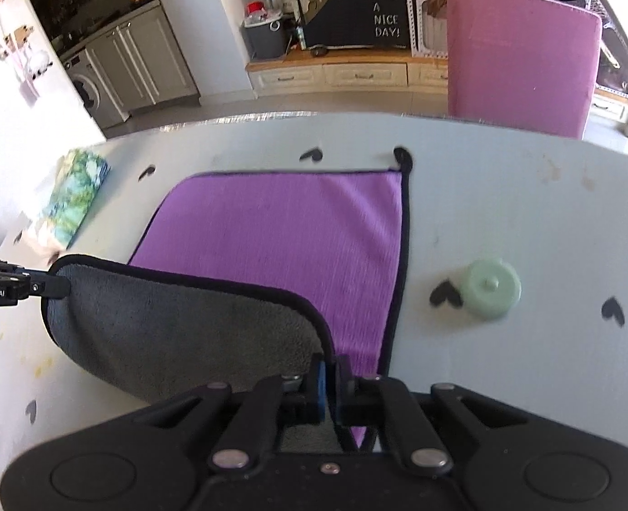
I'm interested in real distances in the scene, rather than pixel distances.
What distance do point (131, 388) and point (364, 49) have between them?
2.05 metres

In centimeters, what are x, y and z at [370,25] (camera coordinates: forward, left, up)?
(156.6, -29.2, 129.9)

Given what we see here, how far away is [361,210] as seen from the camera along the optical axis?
1.040 feet

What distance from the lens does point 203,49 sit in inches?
72.96

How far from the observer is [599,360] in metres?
0.19

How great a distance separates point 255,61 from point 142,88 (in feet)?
3.44

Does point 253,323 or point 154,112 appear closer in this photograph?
point 253,323

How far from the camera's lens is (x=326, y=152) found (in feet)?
1.27

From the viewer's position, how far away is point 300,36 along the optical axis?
69.54 inches

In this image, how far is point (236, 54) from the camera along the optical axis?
73.04 inches

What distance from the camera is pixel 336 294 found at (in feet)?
0.89

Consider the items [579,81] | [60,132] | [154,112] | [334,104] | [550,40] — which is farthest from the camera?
[154,112]

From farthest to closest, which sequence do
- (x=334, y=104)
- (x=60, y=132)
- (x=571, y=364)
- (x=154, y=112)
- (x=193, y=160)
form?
1. (x=154, y=112)
2. (x=334, y=104)
3. (x=60, y=132)
4. (x=193, y=160)
5. (x=571, y=364)

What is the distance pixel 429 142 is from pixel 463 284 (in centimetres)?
19.6

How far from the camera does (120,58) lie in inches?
78.19

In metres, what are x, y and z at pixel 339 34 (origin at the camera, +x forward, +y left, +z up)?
(1.674, -0.130, 1.299)

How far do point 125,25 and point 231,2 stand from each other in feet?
2.82

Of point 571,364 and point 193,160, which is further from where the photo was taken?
point 193,160

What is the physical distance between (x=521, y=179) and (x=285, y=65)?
1936mm

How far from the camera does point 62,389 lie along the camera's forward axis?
277 mm

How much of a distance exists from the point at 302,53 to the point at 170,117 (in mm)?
1123

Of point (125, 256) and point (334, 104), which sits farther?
point (334, 104)

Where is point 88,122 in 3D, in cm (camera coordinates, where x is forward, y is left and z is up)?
(106.3, 90.9, 54.8)
